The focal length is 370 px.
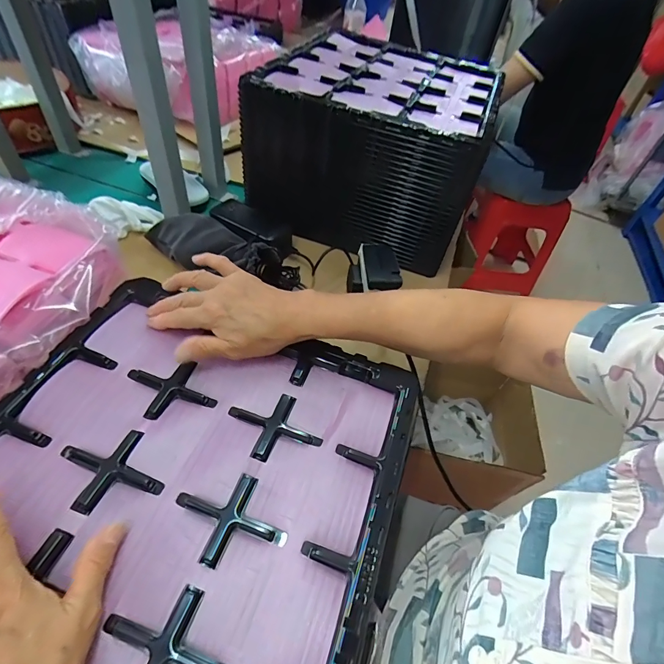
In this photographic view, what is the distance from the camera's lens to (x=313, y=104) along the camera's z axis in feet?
1.56

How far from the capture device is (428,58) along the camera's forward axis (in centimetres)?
66.7

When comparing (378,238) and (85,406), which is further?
(378,238)

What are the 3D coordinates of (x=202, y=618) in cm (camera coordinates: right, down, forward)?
(-8.7, 19.2, 25.0)

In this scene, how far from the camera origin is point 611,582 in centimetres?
19.5

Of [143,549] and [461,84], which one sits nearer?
[143,549]

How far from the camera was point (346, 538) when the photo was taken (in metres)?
0.29

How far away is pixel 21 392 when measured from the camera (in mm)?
321

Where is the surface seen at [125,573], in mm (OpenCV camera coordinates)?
(-145, 170, 263)

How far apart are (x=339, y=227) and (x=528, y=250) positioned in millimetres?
1475

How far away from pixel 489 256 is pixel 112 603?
1928 mm

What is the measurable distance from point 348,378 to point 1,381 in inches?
12.99

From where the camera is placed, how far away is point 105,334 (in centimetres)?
37.8

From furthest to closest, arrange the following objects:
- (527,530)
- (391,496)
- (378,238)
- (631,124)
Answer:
1. (631,124)
2. (378,238)
3. (391,496)
4. (527,530)

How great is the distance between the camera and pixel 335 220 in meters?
0.60

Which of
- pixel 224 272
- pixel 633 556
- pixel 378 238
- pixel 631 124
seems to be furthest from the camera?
pixel 631 124

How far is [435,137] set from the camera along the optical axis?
1.484 ft

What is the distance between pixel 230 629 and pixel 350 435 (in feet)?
0.54

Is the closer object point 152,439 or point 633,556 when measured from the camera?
point 633,556

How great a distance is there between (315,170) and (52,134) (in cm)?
53.7

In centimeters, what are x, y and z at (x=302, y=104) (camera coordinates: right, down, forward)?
(-3.8, -29.4, 48.2)

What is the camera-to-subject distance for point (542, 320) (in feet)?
1.10

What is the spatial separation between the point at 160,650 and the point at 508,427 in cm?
79.3
